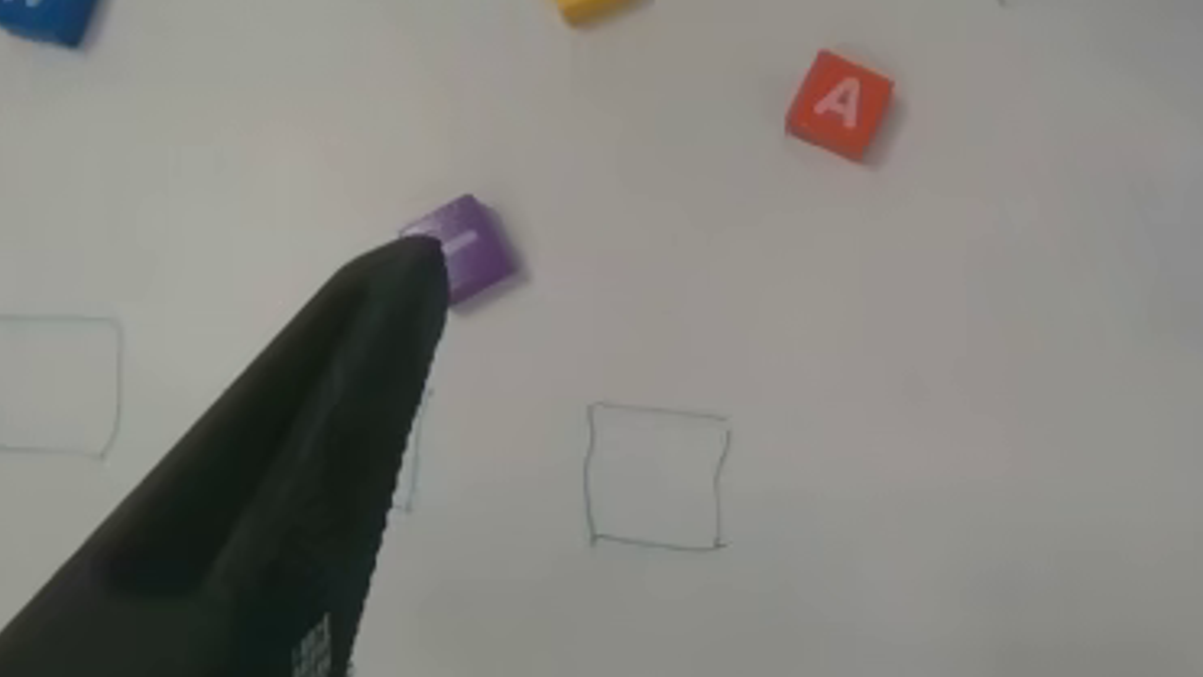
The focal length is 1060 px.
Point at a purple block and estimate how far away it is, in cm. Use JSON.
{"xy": [475, 238], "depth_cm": 37.3}
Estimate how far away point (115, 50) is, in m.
0.40
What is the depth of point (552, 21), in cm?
40.3
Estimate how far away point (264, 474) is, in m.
0.09
